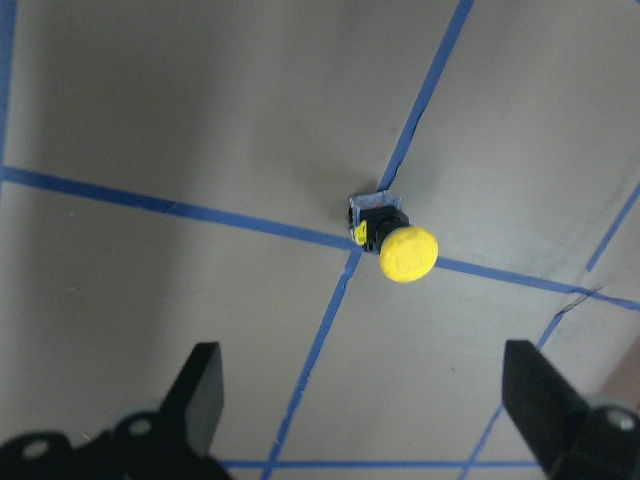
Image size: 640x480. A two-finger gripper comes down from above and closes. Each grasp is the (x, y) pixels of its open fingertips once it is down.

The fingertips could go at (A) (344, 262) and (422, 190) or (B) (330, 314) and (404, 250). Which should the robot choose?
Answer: A

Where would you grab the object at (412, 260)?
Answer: [[359, 265], [426, 207]]

